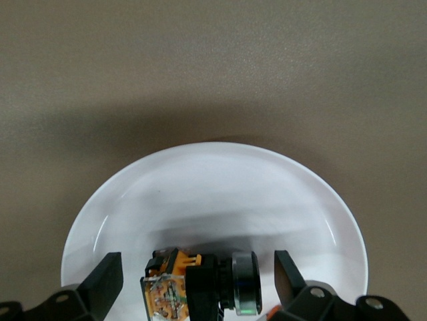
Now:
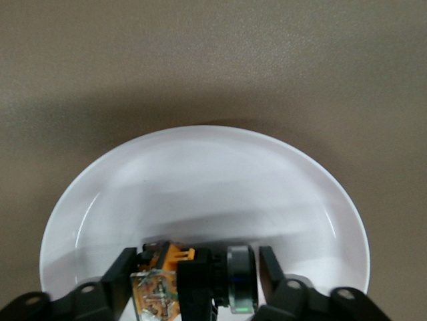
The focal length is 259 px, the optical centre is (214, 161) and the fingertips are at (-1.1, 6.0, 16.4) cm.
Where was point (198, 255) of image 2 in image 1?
[204, 261]
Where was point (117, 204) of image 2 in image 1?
[132, 213]
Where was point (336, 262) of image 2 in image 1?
[335, 257]
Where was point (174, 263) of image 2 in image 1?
[183, 268]
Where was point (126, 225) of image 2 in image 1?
[140, 232]
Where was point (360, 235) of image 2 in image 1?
[358, 240]
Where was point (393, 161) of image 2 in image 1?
[388, 175]
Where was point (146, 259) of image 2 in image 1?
[156, 265]
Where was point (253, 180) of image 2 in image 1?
[257, 189]
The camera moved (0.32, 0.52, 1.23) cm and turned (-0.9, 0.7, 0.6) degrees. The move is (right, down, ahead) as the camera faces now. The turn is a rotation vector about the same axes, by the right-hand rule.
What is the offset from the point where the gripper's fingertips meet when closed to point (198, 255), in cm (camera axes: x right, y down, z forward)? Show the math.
Match in image 1: (204, 261)
Lens distortion: small
With the camera's turn undone = (204, 261) rotated by (0.9, -0.7, -0.6) degrees = (202, 257)
Shift in x = 202 - 198 = 4 px, too small to triangulate
Depth ≈ 14.8 cm
Right of the camera = (x - centre x) × depth / focal length = (198 - 214) × 14.8 / 259 = -0.9 cm
Down from the camera = (y - centre y) × depth / focal length = (255 - 161) × 14.8 / 259 = 5.4 cm
Offset = (right, down, depth) - fingertips = (-0.9, 5.4, 14.8) - (-1.1, 6.0, 16.4) = (0.2, -0.6, -1.6) cm
Would closing now pinch that exact spot? yes
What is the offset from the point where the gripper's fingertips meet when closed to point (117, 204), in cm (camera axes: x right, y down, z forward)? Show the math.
Match in image 1: (132, 213)
Lens distortion: small
With the camera's turn undone = (132, 213) rotated by (0.9, -0.7, -0.6) degrees = (129, 210)
Shift in x = 129 - 117 = 12 px
Pixels from centre = 129 - 214 = -85 px
Depth = (focal length × move right - pixels from centre × move ahead) / shift = (259 × 0.32 - (-85) × 1.23) / 12 = (82.88 - (-104.55)) / 12 = 187.43 / 12 = 15.6 cm
Right of the camera = (x - centre x) × depth / focal length = (117 - 214) × 15.6 / 259 = -5.8 cm
Down from the camera = (y - centre y) × depth / focal length = (204 - 161) × 15.6 / 259 = 2.6 cm
Offset = (right, down, depth) - fingertips = (-5.8, 2.6, 15.6) - (-1.1, 6.0, 16.4) = (-4.7, -3.4, -0.8) cm
Would closing now pinch that exact spot? no
